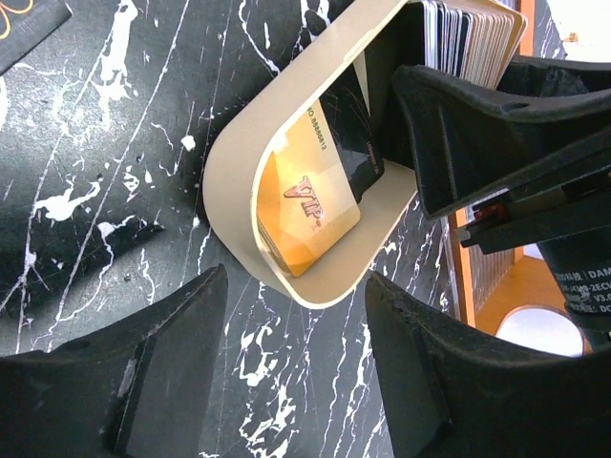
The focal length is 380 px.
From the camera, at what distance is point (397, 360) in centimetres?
9.9

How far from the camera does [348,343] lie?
304 millimetres

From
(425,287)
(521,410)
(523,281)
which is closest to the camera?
(521,410)

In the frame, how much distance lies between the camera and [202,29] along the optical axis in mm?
153

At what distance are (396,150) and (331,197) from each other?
0.209 ft

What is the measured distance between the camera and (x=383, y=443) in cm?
41.6

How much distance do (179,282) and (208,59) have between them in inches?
3.94

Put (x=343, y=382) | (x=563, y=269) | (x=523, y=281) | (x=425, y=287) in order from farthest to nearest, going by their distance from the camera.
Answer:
1. (x=523, y=281)
2. (x=425, y=287)
3. (x=343, y=382)
4. (x=563, y=269)

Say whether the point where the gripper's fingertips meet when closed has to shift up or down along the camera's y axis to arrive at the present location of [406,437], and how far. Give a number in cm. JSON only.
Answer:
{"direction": "down", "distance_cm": 3.1}

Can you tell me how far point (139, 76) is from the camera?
14.0 cm

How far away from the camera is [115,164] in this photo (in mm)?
142

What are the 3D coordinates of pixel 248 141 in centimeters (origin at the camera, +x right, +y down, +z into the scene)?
(-2.0, -3.5, 14.6)

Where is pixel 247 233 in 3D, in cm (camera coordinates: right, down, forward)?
(-2.0, 0.1, 14.8)

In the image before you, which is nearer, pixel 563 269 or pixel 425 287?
pixel 563 269

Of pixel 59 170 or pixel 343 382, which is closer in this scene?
pixel 59 170

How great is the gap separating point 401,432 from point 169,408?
0.058 metres

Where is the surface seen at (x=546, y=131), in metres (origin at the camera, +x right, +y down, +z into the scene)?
(0.082, -0.033, 0.122)

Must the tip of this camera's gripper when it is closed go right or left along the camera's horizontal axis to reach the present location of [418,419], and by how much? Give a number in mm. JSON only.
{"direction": "right", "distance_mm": 28}

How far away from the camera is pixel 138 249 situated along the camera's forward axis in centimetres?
15.7

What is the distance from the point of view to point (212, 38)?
6.18 inches

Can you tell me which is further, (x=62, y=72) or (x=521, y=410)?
(x=62, y=72)

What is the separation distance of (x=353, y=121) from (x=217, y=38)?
3.62 inches

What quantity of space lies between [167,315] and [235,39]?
0.418ft

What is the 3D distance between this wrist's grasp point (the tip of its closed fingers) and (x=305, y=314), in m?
0.110

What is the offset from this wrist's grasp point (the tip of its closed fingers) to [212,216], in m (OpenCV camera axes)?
(-0.036, -0.026, 0.016)

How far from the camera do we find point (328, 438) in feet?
1.049

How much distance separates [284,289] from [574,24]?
26.15 inches
